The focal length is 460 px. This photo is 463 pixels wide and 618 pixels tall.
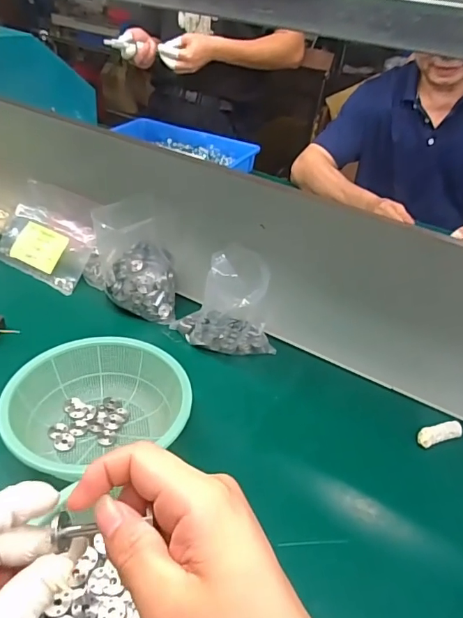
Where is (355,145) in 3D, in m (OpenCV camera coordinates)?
(0.316, -0.418, 1.184)

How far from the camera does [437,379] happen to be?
612 mm

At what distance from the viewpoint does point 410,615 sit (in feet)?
1.366

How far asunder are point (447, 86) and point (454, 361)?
75.6 centimetres

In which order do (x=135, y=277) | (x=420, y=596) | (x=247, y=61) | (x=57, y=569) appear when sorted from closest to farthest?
1. (x=57, y=569)
2. (x=420, y=596)
3. (x=135, y=277)
4. (x=247, y=61)

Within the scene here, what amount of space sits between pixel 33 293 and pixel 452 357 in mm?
624

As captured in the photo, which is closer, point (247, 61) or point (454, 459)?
point (454, 459)

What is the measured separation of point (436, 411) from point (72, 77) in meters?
1.010

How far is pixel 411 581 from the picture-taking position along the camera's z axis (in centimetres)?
43.1

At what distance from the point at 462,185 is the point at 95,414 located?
1.007 metres

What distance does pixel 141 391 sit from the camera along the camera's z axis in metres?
0.569

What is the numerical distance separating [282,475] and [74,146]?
0.581m

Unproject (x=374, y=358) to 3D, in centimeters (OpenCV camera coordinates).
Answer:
(20.1, 7.0, 65.2)

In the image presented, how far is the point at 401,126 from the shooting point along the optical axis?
44.18 inches

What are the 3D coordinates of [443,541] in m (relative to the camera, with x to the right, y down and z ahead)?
(0.208, 0.228, 0.455)

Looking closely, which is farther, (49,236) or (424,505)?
(49,236)

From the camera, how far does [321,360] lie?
669 mm

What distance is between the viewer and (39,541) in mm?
239

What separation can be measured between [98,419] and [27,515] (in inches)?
11.87

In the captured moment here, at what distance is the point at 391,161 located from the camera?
1.162 m

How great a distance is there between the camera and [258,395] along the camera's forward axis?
587mm

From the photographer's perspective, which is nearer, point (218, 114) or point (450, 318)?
point (450, 318)

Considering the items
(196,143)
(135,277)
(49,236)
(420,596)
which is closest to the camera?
(420,596)
